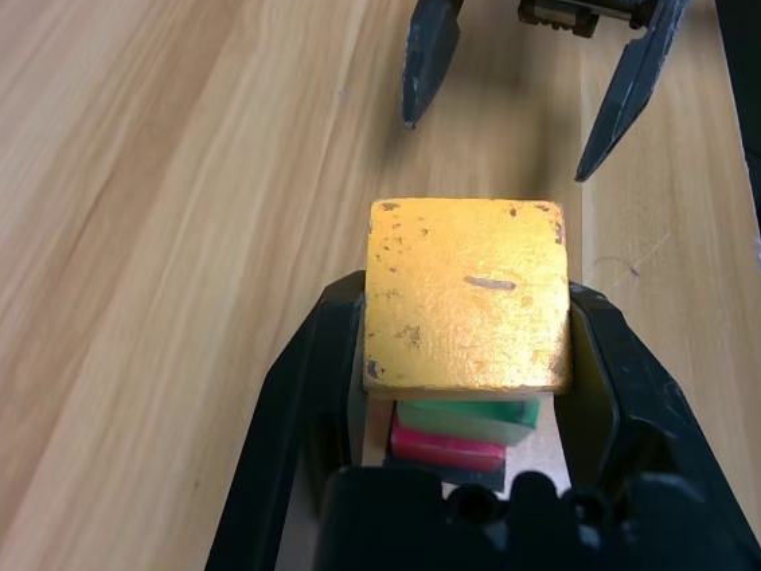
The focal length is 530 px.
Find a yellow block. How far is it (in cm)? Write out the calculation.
Location: (465, 273)
Edges: (366, 298), (568, 298)
Size in pixels = 568 - 366 = 202 px
True size ≈ 4.1 cm
Distance from the camera = focal length × true size / size in pixels = 530 × 4.1 / 202 = 10.8 cm
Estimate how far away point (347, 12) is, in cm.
33.4
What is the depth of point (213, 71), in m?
0.30
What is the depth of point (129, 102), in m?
0.29
